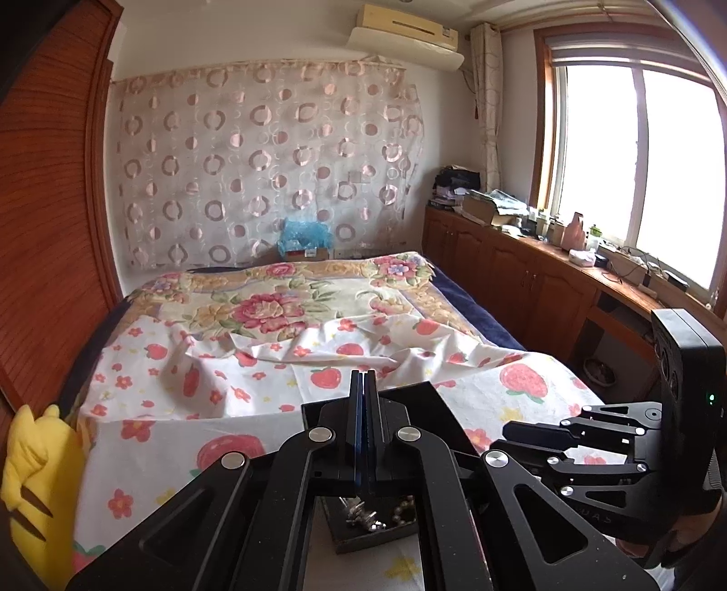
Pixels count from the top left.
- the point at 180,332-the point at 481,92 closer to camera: point at 180,332
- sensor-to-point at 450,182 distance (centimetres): 190
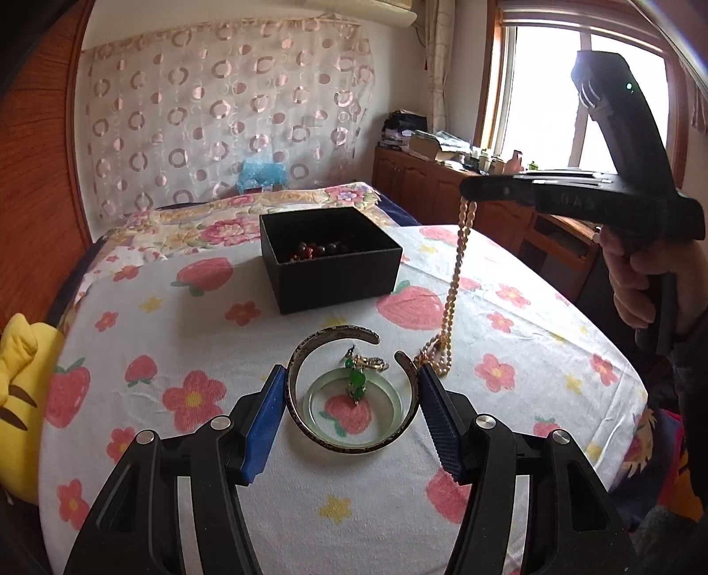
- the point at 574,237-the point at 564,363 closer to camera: point at 564,363
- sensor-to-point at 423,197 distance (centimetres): 180
